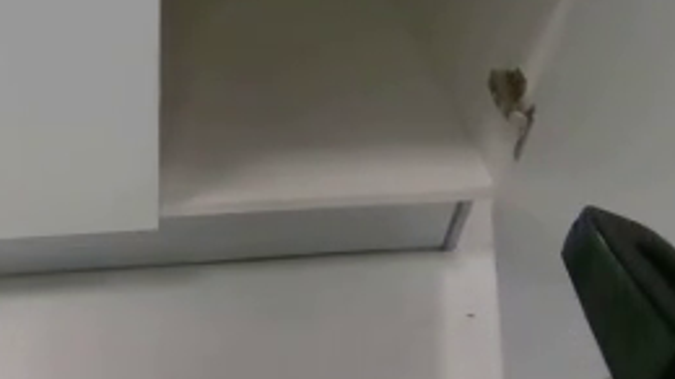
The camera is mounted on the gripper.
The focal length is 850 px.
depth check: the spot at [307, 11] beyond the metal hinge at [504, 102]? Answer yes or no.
yes
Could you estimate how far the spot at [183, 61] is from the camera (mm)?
1024 mm
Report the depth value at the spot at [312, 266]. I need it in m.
0.965 m
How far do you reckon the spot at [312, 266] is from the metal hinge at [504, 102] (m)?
0.266 m
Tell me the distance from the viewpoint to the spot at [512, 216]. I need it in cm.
93.5 cm
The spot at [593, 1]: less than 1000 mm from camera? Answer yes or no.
yes
